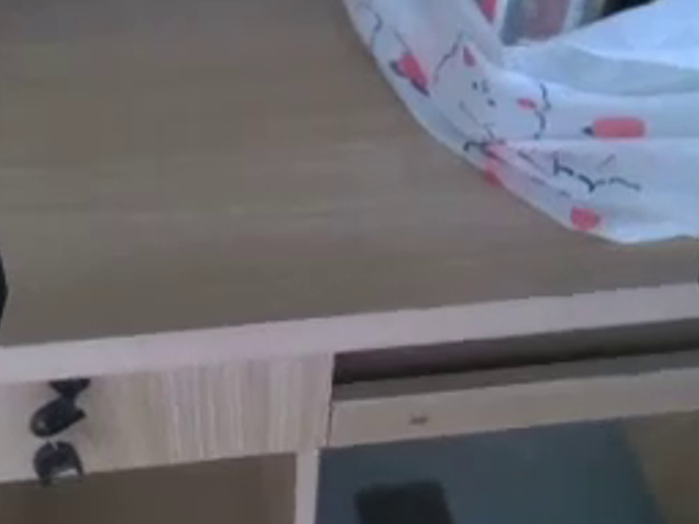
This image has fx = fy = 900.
Using depth, how far is the spot at x=393, y=514 from the spot at x=174, y=429? Tell me briefly.
About 61.7 cm, straight-line.
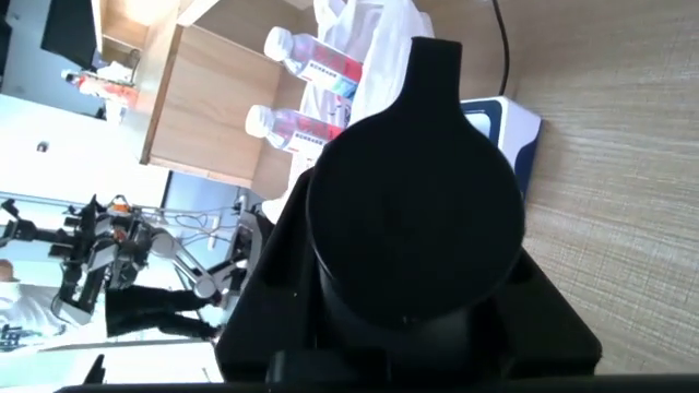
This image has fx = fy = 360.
Using depth, how far is the spot at x=80, y=228 from the spot at x=580, y=49? Tell me briefly.
About 198.6 cm, straight-line.
